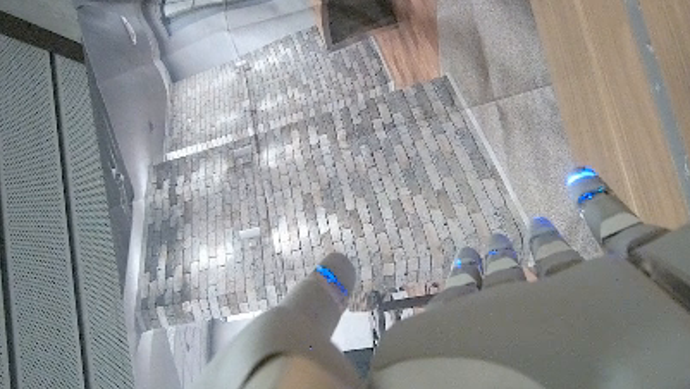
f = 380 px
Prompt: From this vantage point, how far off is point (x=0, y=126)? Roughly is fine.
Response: It's roughly 137 centimeters from the lens.

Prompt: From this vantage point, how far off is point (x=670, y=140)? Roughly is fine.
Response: It's roughly 21 centimeters from the lens.

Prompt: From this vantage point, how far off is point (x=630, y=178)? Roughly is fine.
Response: It's roughly 29 centimeters from the lens.

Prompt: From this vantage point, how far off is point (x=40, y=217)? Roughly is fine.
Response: It's roughly 142 centimeters from the lens.

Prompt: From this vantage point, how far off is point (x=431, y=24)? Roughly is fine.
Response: It's roughly 56 centimeters from the lens.

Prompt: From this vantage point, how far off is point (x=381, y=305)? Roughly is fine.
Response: It's roughly 59 centimeters from the lens.

